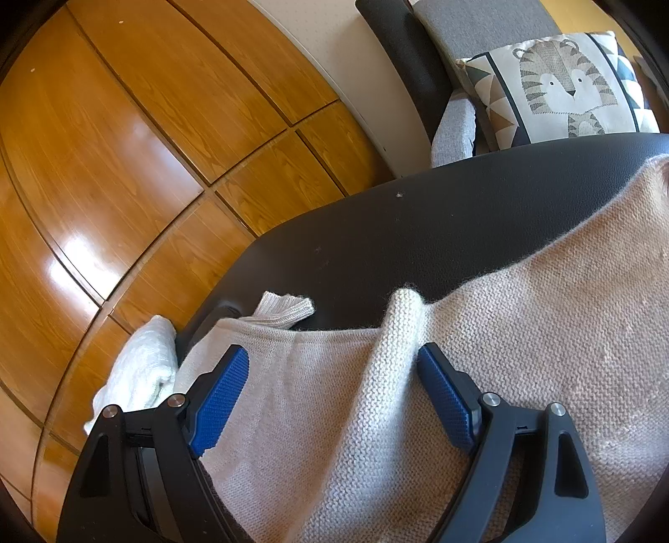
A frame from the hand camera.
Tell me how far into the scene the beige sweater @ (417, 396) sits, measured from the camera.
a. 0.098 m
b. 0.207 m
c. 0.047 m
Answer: a.
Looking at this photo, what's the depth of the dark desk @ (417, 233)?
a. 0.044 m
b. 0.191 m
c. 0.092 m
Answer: b.
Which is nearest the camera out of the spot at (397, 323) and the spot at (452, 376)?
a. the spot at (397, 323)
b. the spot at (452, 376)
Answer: b.
